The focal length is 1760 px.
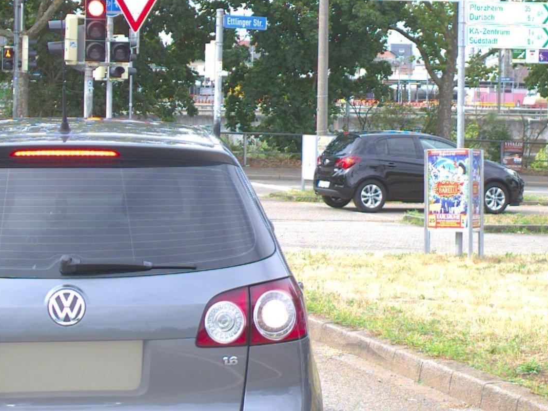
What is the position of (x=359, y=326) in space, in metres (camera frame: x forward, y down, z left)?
(12.34, 0.84, -0.60)

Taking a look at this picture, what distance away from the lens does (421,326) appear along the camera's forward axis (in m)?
12.4

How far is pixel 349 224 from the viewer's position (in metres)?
28.4

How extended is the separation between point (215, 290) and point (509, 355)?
5451mm

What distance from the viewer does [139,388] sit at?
555cm

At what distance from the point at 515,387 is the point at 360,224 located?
18.8 meters

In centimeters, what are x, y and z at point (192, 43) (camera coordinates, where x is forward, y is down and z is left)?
(4903, -450, 228)

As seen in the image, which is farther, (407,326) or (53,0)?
(53,0)

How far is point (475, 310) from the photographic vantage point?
13552 millimetres

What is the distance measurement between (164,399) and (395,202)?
30096 millimetres

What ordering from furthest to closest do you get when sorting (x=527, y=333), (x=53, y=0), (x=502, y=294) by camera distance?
(x=53, y=0) → (x=502, y=294) → (x=527, y=333)

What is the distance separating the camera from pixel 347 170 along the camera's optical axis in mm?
31447

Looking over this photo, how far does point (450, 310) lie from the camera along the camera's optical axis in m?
13.4

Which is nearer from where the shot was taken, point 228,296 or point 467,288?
point 228,296

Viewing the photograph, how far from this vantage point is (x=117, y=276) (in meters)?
6.67

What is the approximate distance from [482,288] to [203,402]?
10521 millimetres

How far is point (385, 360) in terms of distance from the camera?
11.4 metres

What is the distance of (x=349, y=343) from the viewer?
12.2 m

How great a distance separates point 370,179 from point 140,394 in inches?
1033

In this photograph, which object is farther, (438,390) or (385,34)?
(385,34)

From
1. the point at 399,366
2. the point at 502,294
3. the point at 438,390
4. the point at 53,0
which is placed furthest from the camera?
the point at 53,0

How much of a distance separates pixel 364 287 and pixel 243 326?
9898mm

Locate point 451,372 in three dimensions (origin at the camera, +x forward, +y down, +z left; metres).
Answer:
(10.36, 0.97, -1.04)
